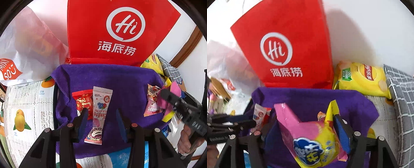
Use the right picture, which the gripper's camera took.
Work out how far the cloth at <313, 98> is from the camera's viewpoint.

9.6 in

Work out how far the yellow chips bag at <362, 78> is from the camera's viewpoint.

8.7 in

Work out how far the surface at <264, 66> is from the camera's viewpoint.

8.9 in

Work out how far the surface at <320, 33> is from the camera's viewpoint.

5.3 in

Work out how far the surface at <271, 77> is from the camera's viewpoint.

9.9 in

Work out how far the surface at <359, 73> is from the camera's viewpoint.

9.1 in

